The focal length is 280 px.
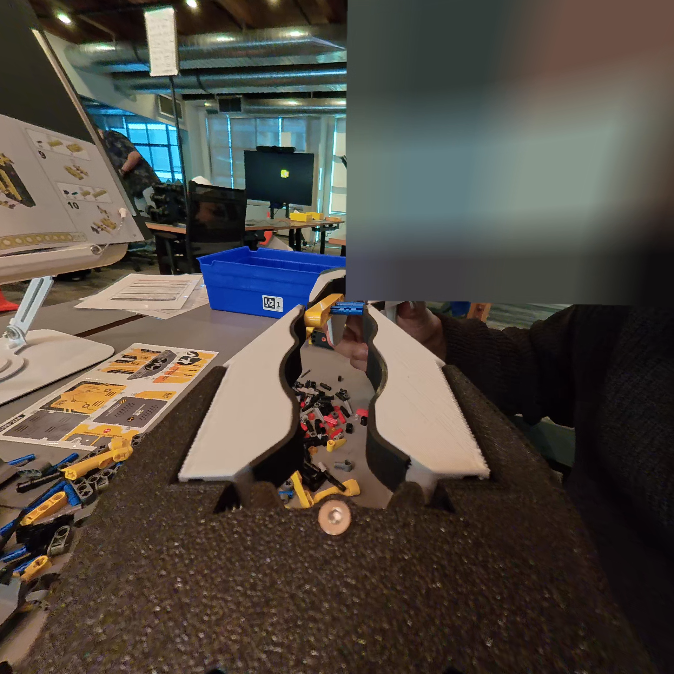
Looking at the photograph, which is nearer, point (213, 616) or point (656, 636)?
point (213, 616)

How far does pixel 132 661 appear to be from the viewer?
0.122ft

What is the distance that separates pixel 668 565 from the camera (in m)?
0.17

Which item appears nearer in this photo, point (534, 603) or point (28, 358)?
point (534, 603)

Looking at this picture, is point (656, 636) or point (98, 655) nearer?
point (98, 655)

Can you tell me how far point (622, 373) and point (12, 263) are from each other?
51.6 cm

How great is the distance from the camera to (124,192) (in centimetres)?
40.5

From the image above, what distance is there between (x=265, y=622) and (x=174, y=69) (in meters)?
2.62

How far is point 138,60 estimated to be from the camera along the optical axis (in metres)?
4.23

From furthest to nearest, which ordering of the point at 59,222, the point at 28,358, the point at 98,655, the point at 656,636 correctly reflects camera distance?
the point at 28,358
the point at 59,222
the point at 656,636
the point at 98,655

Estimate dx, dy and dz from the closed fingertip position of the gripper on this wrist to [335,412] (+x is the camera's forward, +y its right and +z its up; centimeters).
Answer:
(16.3, -0.2, -9.9)

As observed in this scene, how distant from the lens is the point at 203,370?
0.37 meters

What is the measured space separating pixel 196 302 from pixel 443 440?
63.2 centimetres

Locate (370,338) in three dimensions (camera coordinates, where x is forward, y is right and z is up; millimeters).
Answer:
(120, 14, -1)

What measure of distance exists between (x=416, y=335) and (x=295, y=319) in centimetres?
20.4

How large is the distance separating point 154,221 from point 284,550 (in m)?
2.78

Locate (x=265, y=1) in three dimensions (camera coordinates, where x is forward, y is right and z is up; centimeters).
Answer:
(370.8, -94.1, 439.9)

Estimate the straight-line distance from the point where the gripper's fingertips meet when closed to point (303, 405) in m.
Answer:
0.20

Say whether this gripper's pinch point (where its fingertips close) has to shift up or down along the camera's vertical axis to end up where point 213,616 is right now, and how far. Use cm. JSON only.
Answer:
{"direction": "down", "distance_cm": 5.5}

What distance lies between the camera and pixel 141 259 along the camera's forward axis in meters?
3.66

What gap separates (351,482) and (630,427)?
0.20m

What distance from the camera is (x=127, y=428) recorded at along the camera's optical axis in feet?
0.90

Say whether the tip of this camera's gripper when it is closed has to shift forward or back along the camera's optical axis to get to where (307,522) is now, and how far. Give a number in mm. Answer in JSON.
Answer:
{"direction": "back", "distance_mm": 102}

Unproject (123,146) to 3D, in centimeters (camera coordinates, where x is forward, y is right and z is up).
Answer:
(283.1, -213.9, 190.3)

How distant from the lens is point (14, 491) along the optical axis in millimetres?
206

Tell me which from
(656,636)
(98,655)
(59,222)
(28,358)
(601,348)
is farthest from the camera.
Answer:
(28,358)

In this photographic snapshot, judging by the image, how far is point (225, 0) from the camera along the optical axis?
355.4 centimetres
